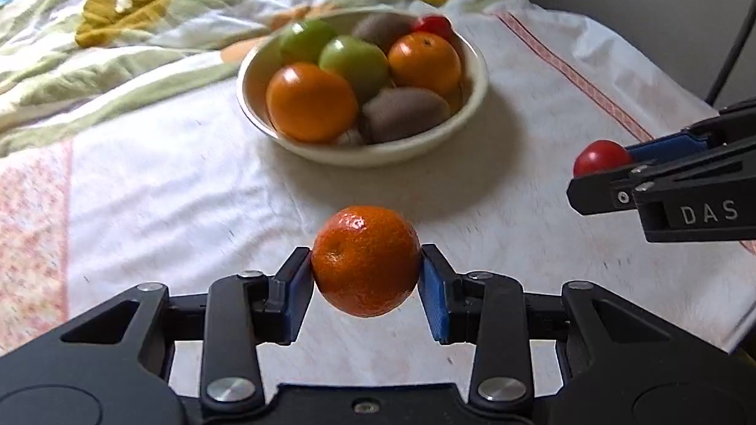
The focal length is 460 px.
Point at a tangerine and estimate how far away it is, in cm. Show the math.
Pixel: (365, 252)
Endpoints: (310, 261), (420, 261)
Span in pixels = 420 - 310 = 110 px
Physical span ≈ 3.3 cm
Distance from the camera = focal length * physical span / span in pixels = 460 * 3.3 / 110 = 13.8 cm
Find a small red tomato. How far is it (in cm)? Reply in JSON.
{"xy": [604, 155], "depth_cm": 19.3}
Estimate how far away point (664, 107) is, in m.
0.336
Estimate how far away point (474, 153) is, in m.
0.339
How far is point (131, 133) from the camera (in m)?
0.375
